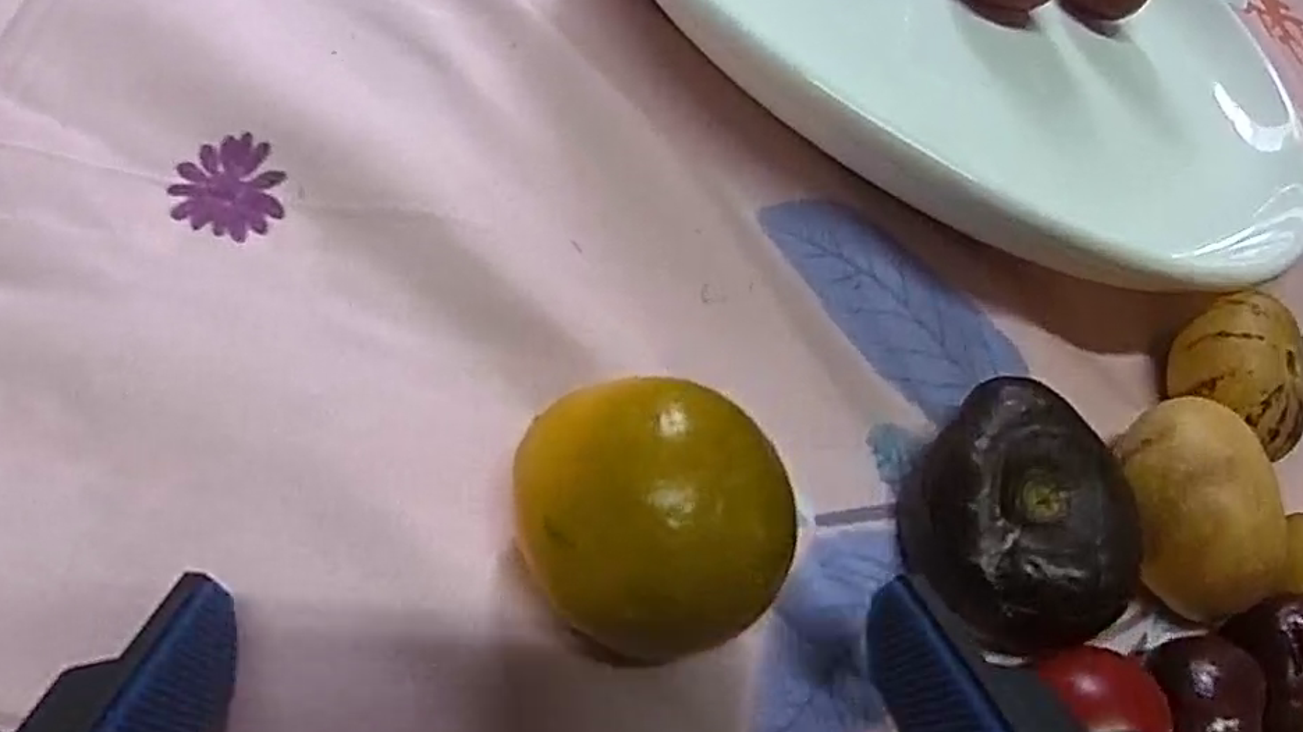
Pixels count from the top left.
If a scanner read the photo column by column starting from the left, which would it reach first: the green-yellow citrus or the dark purple fruit at x=1023, y=519?
the green-yellow citrus
After turning the image a quarter turn clockwise, would the dark purple fruit at x=1023, y=519 sit above or below the green-yellow citrus?
below
